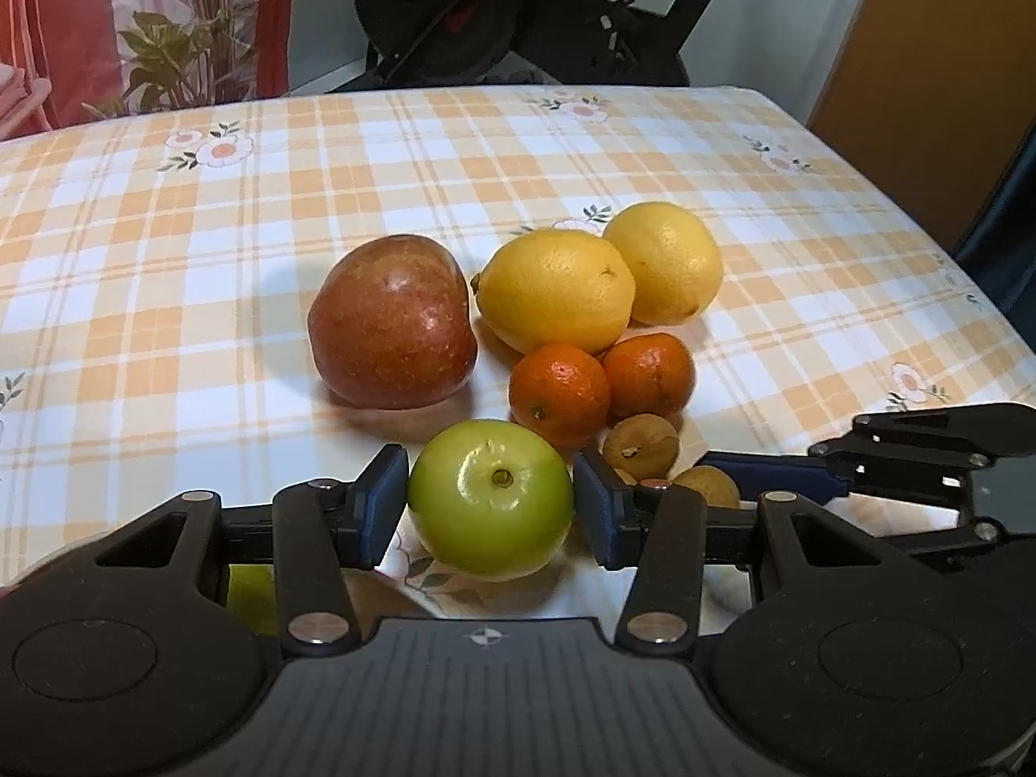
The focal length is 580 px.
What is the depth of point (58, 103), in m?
0.506
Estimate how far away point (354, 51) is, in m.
1.485
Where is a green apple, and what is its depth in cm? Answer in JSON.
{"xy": [492, 498], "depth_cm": 14.2}
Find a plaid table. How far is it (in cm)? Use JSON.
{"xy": [116, 279], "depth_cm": 24.5}
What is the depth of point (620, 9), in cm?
89.8
